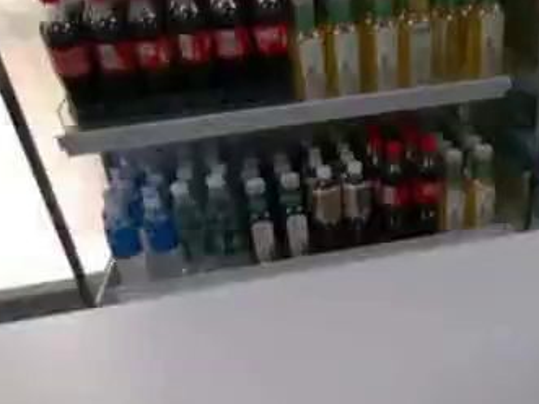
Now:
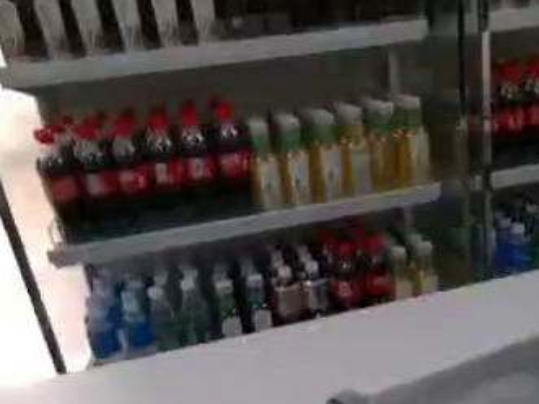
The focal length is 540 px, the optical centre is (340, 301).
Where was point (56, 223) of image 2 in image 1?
[66, 104]
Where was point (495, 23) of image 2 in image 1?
out of view
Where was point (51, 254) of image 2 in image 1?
[61, 140]
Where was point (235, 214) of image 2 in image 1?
[270, 102]
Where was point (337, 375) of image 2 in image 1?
[431, 351]
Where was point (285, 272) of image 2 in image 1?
[324, 173]
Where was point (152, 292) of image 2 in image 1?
[175, 188]
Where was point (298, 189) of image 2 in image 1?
[345, 75]
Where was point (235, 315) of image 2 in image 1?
[266, 219]
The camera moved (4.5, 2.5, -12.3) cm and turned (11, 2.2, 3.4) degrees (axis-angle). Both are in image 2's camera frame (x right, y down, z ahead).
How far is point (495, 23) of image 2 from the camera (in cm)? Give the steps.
In image 1: out of view, so can't triangulate
Depth ≈ 121.0 cm
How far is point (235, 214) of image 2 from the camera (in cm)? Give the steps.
In image 1: (270, 102)
Lens distortion: small
Without the rotation = (270, 102) rotated by (-11, -2.2, -3.4) degrees = (244, 217)
Shift in x = 244 − 235 = 9 px, too small to triangulate
Depth ≈ 119.6 cm
